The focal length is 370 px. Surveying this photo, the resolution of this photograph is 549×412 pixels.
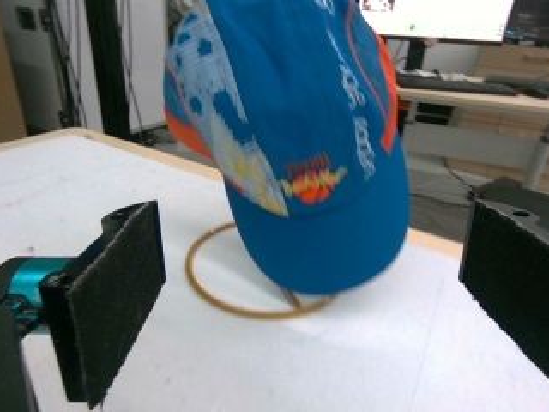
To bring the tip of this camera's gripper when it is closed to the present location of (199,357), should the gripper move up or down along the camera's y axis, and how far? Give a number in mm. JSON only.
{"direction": "down", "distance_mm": 105}

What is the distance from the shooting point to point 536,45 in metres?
1.48

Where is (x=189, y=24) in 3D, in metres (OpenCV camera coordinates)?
(-0.053, -0.113, 0.231)

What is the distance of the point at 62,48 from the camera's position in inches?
47.26

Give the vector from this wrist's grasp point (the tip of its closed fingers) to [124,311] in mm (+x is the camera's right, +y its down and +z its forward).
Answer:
(-41, 17, -32)

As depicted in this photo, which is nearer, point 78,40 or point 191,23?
point 191,23

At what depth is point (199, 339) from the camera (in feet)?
0.95

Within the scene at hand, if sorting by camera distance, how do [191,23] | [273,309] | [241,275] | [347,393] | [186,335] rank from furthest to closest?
[241,275] → [273,309] → [186,335] → [347,393] → [191,23]

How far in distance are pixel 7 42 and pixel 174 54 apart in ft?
8.00

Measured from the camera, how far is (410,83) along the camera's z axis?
1.38 meters

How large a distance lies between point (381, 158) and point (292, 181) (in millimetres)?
70

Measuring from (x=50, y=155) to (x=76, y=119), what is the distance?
2.711 feet

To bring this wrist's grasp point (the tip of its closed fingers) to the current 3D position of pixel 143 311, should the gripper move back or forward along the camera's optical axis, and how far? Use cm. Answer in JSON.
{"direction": "back", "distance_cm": 2.2}

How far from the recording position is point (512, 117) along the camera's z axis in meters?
2.09

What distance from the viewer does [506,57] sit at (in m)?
2.07

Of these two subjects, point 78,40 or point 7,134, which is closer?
point 78,40

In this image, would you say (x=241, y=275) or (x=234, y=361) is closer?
(x=234, y=361)

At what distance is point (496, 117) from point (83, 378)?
2.50m

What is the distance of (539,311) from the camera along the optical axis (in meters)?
0.08

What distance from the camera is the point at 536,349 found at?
0.08m

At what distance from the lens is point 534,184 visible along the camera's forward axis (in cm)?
168.0

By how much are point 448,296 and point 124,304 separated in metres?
0.34

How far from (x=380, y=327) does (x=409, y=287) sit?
66mm

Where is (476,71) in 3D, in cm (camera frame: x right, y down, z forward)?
(117.8, -78.7, 216.8)

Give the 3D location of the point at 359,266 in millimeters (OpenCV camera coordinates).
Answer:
(66, 48, 292)

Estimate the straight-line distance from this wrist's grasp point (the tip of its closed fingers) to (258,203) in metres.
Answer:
0.17

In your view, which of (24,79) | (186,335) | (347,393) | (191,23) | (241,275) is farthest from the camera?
(24,79)
